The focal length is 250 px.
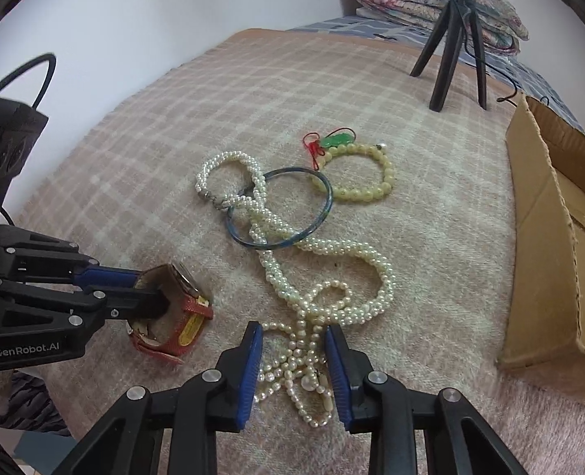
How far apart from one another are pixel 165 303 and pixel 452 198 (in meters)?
0.202

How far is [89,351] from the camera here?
124 millimetres

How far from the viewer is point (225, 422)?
0.056 meters

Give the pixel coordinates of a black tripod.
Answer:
[452, 46]

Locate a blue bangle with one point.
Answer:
(280, 206)

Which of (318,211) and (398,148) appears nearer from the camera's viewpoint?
(318,211)

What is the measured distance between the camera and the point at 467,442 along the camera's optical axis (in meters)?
0.039

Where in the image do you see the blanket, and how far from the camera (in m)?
(432, 206), 0.152 m

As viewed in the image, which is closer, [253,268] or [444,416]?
[444,416]

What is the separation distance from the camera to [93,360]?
120mm

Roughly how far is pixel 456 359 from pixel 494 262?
0.231 ft

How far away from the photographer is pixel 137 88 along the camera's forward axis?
0.373 meters

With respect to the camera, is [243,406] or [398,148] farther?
[398,148]

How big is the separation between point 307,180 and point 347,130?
0.229 feet

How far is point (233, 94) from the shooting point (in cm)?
27.2

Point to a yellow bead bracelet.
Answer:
(370, 190)

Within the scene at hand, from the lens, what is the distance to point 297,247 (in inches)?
5.80

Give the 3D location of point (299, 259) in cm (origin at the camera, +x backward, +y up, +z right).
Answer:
(-14.3, -1.2, 0.4)

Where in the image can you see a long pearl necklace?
(321, 272)

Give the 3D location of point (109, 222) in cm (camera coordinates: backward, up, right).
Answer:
(-18.5, 1.8, -16.5)

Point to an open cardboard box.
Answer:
(543, 264)

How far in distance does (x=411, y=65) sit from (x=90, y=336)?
0.494m

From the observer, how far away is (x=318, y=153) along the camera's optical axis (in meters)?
0.185
